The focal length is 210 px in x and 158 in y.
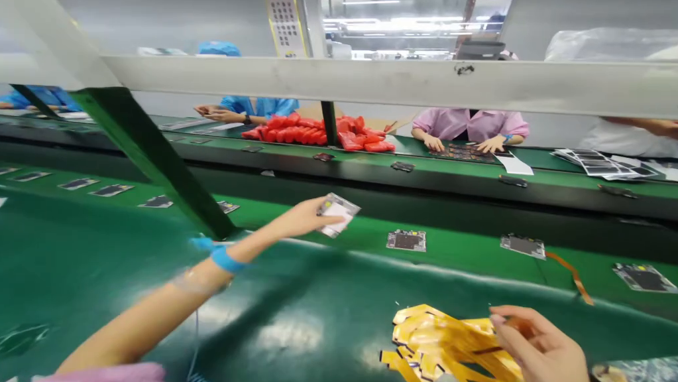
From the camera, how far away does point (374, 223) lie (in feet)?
1.83

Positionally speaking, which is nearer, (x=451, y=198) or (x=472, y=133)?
(x=451, y=198)

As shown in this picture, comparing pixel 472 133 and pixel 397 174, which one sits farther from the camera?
pixel 472 133

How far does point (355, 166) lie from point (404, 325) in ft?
2.11

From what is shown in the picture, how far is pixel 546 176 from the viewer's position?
674 millimetres

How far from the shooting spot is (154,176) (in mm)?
413

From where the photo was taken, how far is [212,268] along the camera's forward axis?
0.33 metres

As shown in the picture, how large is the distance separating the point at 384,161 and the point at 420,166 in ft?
0.51

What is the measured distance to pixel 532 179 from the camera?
669 mm

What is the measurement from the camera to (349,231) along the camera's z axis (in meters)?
0.55

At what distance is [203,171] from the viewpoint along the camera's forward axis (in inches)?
35.53

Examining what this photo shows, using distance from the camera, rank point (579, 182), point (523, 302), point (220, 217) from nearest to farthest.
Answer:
point (523, 302)
point (220, 217)
point (579, 182)

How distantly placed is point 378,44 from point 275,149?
5.619 ft

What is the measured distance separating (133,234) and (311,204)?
0.59m

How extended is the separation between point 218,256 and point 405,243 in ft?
1.18

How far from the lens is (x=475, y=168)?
753 mm

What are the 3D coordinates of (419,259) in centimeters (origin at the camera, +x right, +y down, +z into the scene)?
(17.7, 19.7, 43.9)

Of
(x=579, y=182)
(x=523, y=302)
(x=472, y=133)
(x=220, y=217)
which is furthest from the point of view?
(x=472, y=133)

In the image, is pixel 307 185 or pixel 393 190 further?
pixel 307 185

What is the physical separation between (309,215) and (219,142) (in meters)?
1.06

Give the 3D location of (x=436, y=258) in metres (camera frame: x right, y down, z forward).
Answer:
(0.213, 0.196, 0.434)

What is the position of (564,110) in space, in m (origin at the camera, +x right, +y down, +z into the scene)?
(0.198, -0.094, 0.144)

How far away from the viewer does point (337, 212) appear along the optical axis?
1.341 ft
